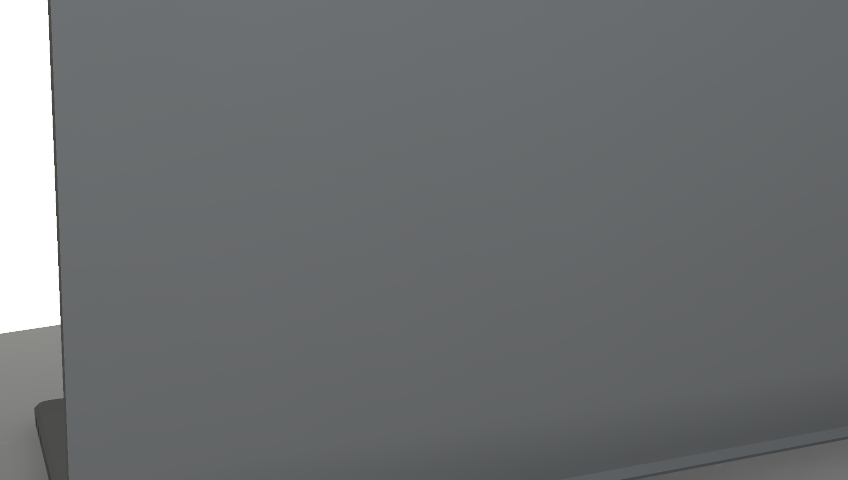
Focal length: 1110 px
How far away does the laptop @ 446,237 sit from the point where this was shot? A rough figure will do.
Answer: 34 cm.
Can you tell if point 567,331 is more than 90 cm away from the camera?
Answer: No.
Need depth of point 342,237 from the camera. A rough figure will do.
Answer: 33 cm.
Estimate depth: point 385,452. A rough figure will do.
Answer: 39 cm.
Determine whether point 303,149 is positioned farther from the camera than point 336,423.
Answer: No.
